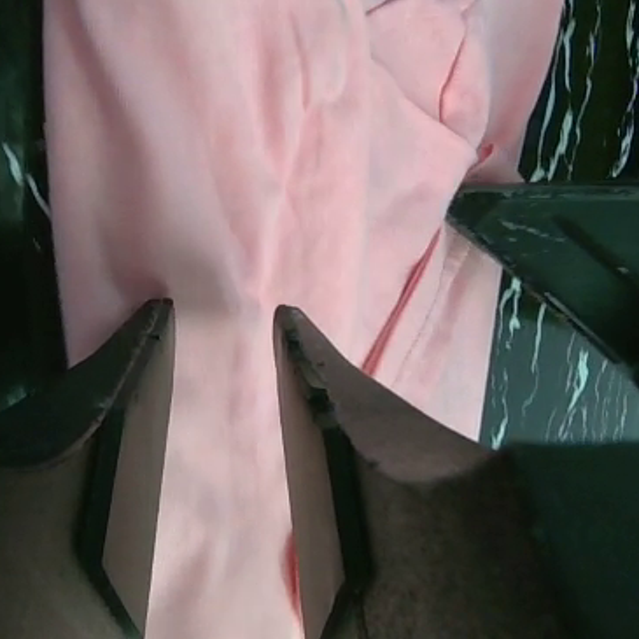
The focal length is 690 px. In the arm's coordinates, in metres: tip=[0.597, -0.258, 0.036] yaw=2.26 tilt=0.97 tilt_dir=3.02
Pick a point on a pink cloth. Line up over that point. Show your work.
Pink cloth: at (273, 111)
Going straight down, the gripper lands at: (209, 310)
Offset right in the picture ~ 0.018 m
Offset up in the picture ~ 0.042 m
Picture right, in the arm's axes = (cos(yaw), sin(yaw)) = (cos(2.26), sin(2.26)) = (-0.636, 0.772)
Picture up, in the arm's axes = (-sin(yaw), cos(yaw)) = (-0.772, -0.636)
Move = offset right * picture right + offset up * picture up = 0.018 * (-0.636, 0.772) + 0.042 * (-0.772, -0.636) = (-0.044, -0.013) m
Target = tip + move = (0.597, -0.258) + (-0.044, -0.013) = (0.553, -0.271) m
Length of the move = sqrt((-0.044)**2 + (-0.013)**2) = 0.046 m
Lined up before moving (within 0.02 m)? 0.046 >= 0.02, so no
